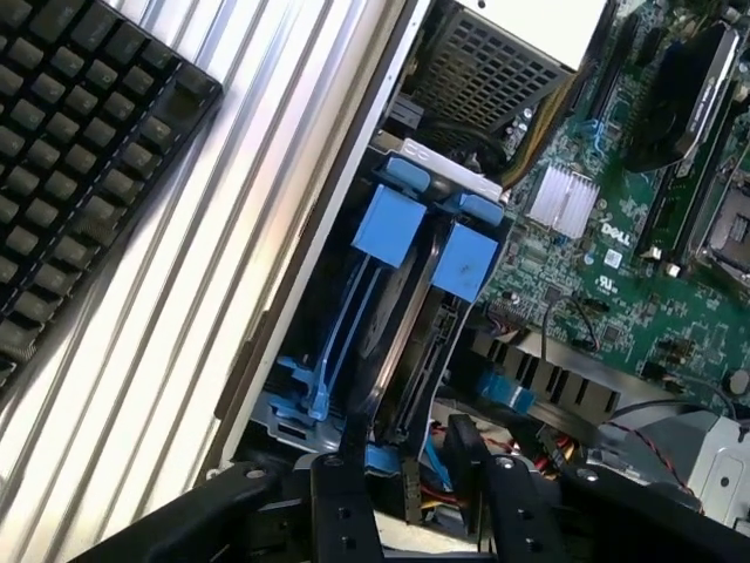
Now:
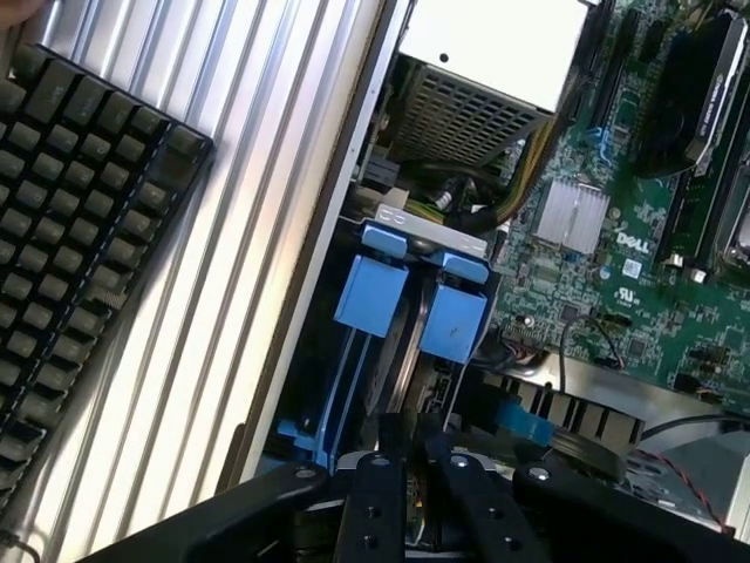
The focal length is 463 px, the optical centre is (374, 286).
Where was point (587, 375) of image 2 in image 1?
[566, 354]
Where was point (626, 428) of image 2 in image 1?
[603, 399]
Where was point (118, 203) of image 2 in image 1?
[119, 136]
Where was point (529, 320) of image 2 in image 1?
[515, 297]
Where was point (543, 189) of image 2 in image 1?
[538, 173]
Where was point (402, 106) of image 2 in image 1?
[428, 57]
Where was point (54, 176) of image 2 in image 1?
[54, 99]
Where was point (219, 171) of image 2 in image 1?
[224, 120]
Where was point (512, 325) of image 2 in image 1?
[498, 301]
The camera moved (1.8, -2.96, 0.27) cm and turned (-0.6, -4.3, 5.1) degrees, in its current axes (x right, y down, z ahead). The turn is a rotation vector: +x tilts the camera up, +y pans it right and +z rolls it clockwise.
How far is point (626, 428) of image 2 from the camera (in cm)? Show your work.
In image 1: (603, 399)
Lens distortion: small
With the camera's turn undone = (603, 399) rotated by (0.6, 4.3, -5.1) degrees = (657, 375)
Parallax in y = 375 - 428 = -53 px
Pixels from centre = 375 - 286 = 89 px
Depth = (focal length * move down - pixels from centre * move ahead) / parallax = (463 * (-2.96) - 89 * 0.27) / (-53) = (-1370.48 - 24.03) / (-53) = -1394.51 / (-53) = 26.3 cm
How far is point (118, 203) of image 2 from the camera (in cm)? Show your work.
In image 1: (119, 136)
Lens distortion: small
With the camera's turn undone = (119, 136) rotated by (0.6, 4.3, -5.1) degrees = (150, 157)
Parallax in y = 157 - 203 = -46 px
Pixels from centre = 157 - 286 = -129 px
Depth = (focal length * move down - pixels from centre * move ahead) / parallax = (463 * (-2.96) - (-129) * 0.27) / (-46) = (-1370.48 - (-34.83)) / (-46) = -1335.65 / (-46) = 29.0 cm
